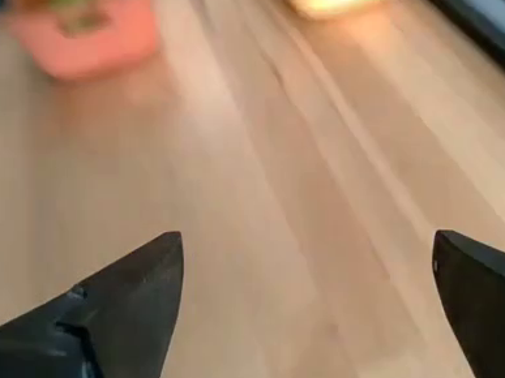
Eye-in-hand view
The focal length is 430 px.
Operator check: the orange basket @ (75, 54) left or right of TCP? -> Left.
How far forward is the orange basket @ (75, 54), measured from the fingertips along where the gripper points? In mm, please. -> ~328 millimeters.
